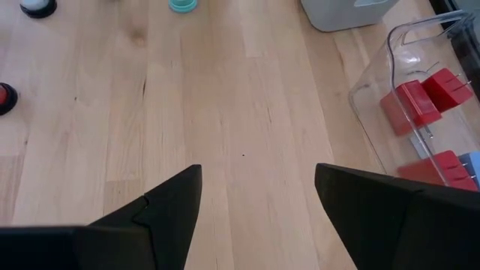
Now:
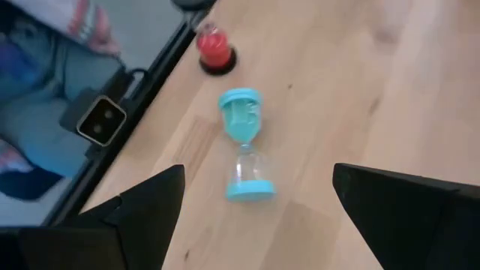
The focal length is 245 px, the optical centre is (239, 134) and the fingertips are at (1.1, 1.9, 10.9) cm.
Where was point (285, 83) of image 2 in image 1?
[71, 96]
